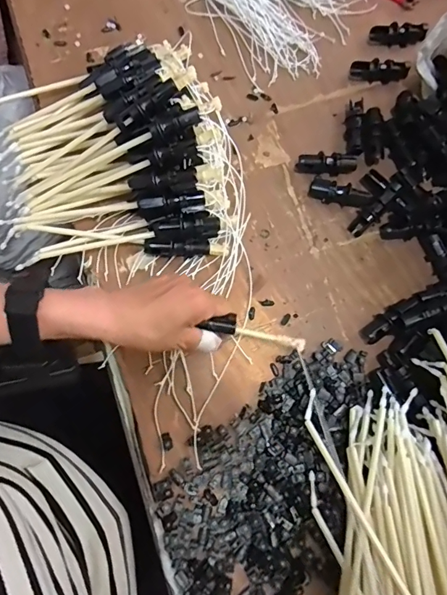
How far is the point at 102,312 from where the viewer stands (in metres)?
0.327

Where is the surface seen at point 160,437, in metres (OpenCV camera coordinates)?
(-0.059, 0.132, 0.401)

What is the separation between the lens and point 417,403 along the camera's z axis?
0.412 metres

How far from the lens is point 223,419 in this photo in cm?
41.0

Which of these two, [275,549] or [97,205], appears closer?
[275,549]

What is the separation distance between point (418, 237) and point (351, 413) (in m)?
0.208

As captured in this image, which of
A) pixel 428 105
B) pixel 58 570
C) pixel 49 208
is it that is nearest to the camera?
pixel 58 570

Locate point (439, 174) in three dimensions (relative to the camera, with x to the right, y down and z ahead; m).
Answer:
(0.249, -0.141, 0.489)

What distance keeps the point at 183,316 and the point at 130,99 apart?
0.224 m

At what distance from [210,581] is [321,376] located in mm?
208

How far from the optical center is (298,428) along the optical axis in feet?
1.340

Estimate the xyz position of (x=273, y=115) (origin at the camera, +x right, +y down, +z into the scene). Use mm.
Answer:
(59, -216, 497)

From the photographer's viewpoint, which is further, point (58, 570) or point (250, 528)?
point (250, 528)

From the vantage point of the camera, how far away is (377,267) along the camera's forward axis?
18.46 inches

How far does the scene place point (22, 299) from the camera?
309 millimetres

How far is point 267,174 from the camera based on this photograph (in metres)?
0.481

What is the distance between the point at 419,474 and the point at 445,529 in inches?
1.75

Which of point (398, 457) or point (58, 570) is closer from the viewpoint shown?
point (58, 570)

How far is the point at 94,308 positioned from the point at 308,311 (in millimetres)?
225

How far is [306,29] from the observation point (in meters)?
0.520

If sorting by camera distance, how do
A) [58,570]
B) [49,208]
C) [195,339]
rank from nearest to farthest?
[58,570]
[195,339]
[49,208]

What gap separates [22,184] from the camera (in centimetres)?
43.7

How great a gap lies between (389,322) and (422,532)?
186mm
